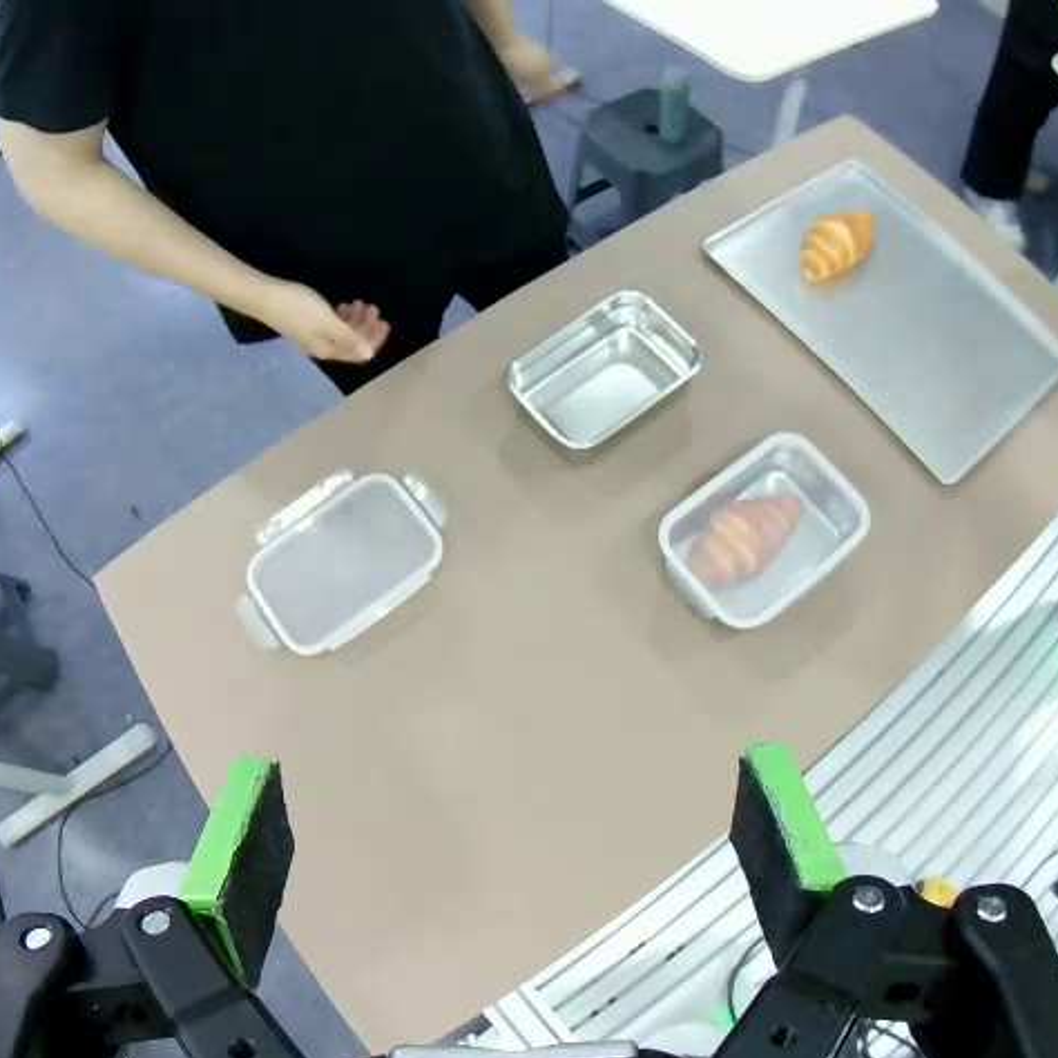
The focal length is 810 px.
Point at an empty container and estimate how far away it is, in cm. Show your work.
Pixel: (603, 369)
Edges: (533, 418), (675, 321)
Apparent size = √((675 − 533)² + (418 − 321)²) = 172 px
True size ≈ 18.6 cm
Depth = focal length × true size / apparent size = 810 × 18.6 / 172 = 87.6 cm
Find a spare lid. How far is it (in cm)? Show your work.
Pixel: (340, 561)
Edges: (259, 616), (420, 503)
Apparent size = √((420 − 259)² + (616 − 503)²) = 197 px
True size ≈ 19.8 cm
Depth = focal length × true size / apparent size = 810 × 19.8 / 197 = 81.4 cm
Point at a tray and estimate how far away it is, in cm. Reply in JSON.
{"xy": [916, 313], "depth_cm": 87.5}
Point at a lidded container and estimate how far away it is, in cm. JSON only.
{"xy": [764, 534], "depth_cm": 78.0}
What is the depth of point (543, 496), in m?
0.818
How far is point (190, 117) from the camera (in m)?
0.622
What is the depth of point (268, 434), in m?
1.905
